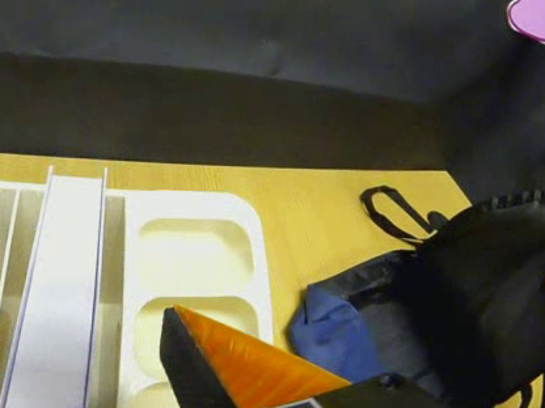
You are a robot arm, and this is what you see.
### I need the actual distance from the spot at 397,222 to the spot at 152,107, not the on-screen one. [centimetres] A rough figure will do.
~43 centimetres

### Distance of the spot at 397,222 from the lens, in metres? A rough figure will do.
~0.65 metres

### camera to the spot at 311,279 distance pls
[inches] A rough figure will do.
~20 inches

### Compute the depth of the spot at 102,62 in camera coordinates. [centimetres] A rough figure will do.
~44 centimetres

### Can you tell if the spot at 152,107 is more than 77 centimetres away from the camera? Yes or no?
No

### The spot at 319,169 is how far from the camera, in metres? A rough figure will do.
~0.70 metres

